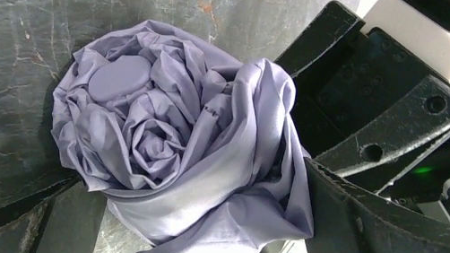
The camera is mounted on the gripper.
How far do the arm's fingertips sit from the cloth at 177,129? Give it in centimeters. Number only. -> 4.1
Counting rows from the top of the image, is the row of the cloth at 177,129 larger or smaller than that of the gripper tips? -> smaller
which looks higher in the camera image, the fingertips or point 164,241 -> the fingertips
